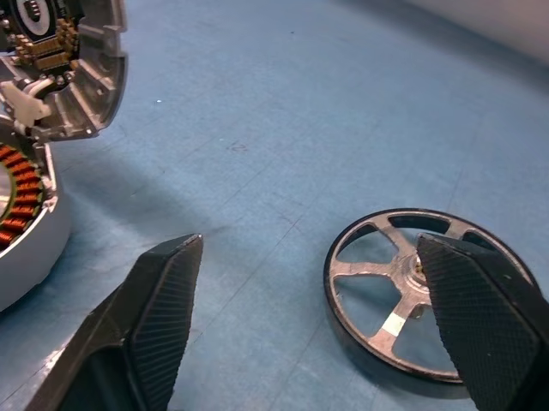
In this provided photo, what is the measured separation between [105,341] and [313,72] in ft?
0.923

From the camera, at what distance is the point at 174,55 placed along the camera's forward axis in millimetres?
273

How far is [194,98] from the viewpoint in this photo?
241 millimetres

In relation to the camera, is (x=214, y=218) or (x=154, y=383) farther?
(x=214, y=218)

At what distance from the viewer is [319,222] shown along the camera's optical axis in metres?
0.189

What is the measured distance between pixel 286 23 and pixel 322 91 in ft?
0.394

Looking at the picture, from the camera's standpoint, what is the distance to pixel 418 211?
18.3cm

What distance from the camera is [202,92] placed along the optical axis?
0.811 feet

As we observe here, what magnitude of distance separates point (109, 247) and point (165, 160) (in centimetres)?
6.4

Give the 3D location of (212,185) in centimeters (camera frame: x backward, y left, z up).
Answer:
(-19.3, 3.2, 1.2)

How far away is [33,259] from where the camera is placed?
12.0 centimetres

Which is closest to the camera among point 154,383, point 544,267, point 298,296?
point 154,383

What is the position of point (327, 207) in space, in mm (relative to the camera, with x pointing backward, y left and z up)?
(-197, -34, 0)

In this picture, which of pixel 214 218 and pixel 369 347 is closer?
pixel 369 347

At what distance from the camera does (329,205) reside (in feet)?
0.651

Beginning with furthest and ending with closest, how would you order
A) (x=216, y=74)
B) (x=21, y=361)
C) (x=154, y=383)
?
1. (x=216, y=74)
2. (x=21, y=361)
3. (x=154, y=383)

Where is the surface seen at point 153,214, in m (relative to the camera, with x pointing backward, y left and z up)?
(-0.173, 0.059, -0.004)

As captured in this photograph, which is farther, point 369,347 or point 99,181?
point 99,181

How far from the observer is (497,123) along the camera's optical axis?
11.58 inches

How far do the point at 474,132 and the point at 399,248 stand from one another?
17.7 centimetres

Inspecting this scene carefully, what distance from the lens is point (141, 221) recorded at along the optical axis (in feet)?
0.556

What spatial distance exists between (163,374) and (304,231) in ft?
0.395

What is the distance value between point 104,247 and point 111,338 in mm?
107
